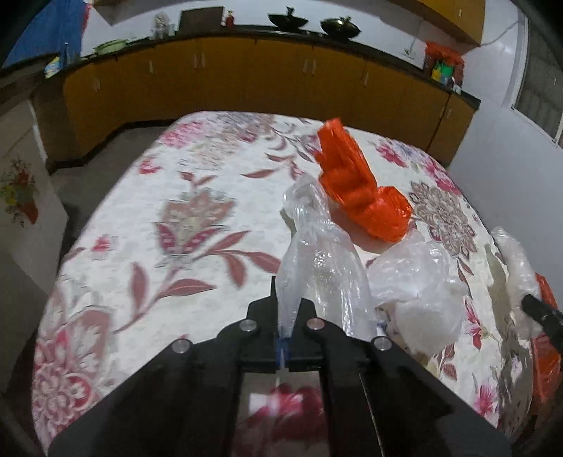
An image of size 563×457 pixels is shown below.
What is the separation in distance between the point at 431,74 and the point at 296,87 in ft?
4.601

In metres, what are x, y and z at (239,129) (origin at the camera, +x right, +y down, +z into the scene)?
(-0.063, -0.156, 0.309)

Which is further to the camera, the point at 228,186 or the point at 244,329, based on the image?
the point at 228,186

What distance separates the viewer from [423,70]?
4.275 ft

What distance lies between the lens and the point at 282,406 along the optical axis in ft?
0.305

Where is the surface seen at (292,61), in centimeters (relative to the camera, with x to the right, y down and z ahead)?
(7.8, -111.2, 111.2)

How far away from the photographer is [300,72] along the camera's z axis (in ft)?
3.833

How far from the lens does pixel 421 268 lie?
12.6cm

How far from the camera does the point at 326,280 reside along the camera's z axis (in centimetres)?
12.7

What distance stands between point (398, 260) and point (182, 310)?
153 mm

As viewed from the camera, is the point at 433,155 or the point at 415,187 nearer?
the point at 415,187

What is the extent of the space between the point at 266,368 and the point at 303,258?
3.05 inches

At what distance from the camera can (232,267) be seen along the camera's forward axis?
0.502ft

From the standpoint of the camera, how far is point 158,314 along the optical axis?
0.119m

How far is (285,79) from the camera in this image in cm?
120.8

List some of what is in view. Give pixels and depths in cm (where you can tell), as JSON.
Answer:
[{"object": "crumpled orange wrapper", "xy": [355, 186], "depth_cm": 17.5}, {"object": "flowered tablecloth", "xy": [158, 211], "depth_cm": 18.0}, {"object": "clear plastic bag", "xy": [317, 253]}]

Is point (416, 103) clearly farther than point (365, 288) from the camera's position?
Yes

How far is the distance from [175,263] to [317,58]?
5.003 feet
